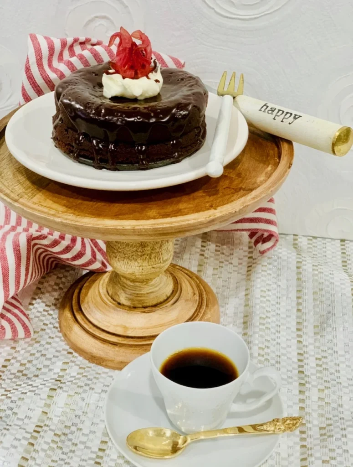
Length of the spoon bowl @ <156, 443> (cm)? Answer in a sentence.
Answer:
Tip to tip, the spoon bowl @ <156, 443> measures about 4.0 centimeters.
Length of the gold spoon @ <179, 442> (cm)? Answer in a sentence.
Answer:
Tip to tip, the gold spoon @ <179, 442> measures about 11.4 centimeters.
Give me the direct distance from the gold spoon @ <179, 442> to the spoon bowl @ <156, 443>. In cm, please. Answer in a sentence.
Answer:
Measured point to point, the gold spoon @ <179, 442> and the spoon bowl @ <156, 443> are 1.5 centimeters apart.
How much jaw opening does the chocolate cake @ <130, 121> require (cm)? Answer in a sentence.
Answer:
To grasp the chocolate cake @ <130, 121>, the gripper must open about 10.6 centimeters.
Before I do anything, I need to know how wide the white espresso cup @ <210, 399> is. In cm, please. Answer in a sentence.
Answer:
Measured across, the white espresso cup @ <210, 399> comes to 7.1 centimeters.
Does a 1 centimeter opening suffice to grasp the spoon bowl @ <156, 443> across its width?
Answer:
No.
